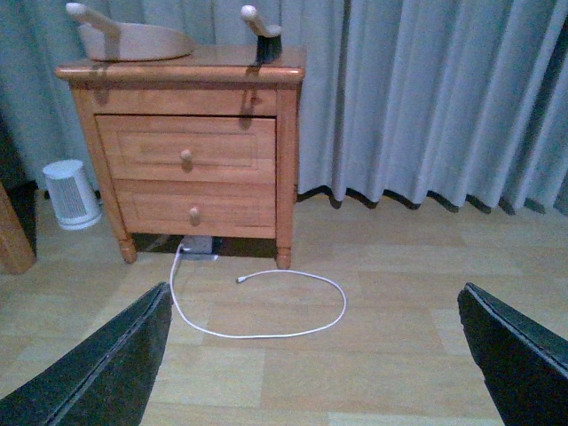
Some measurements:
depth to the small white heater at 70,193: 41 inches
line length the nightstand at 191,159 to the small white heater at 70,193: 20 inches
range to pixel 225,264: 38 inches
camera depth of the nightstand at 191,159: 31 inches
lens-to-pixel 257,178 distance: 32 inches
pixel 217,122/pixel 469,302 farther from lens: Pixel 217,122
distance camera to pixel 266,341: 30 inches
